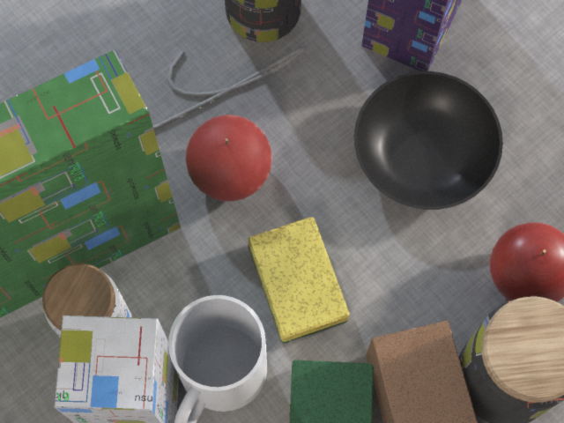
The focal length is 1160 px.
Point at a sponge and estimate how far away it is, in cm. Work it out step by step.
Location: (298, 279)
Edges: (280, 227), (316, 331)
Span in pixels = sqrt((316 - 280)^2 + (331 - 227)^2) = 110 px
True span: about 9.9 cm
Depth = focal length * true span / span in pixels = 1160 * 9.9 / 110 = 104.4 cm
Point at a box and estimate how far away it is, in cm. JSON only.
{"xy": [115, 371], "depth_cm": 83.5}
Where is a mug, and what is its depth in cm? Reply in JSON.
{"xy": [218, 355], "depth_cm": 103.0}
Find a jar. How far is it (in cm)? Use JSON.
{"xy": [516, 361], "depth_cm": 89.7}
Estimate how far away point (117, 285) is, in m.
1.054
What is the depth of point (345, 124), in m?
1.103
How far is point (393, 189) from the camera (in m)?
1.065
